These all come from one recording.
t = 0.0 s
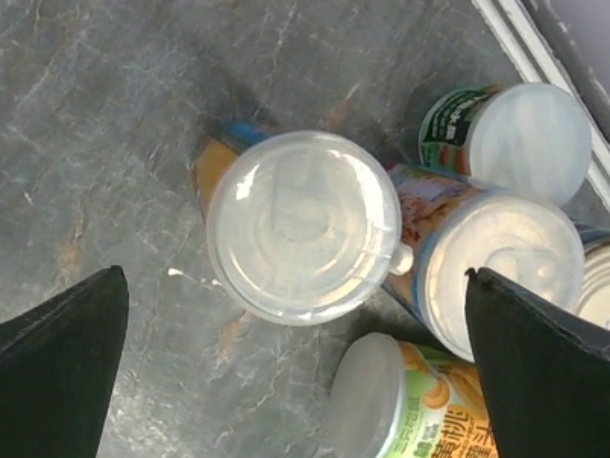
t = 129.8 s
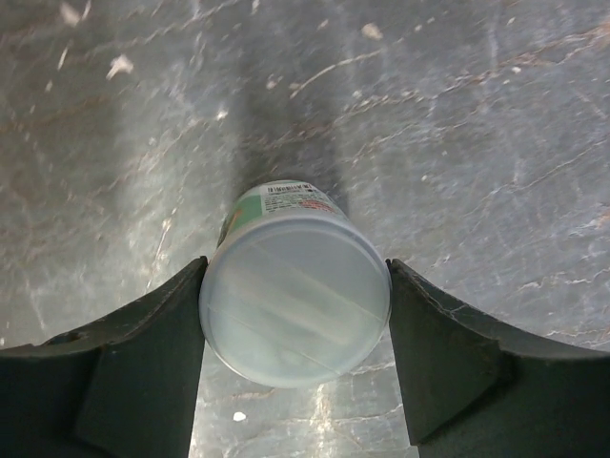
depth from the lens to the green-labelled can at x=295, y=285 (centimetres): 12.2
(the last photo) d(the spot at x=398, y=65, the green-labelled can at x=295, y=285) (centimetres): 11.7
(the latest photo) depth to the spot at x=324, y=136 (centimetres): 17.9
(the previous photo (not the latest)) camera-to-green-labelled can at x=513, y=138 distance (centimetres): 28.8
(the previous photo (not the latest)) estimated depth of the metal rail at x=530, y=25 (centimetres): 40.5
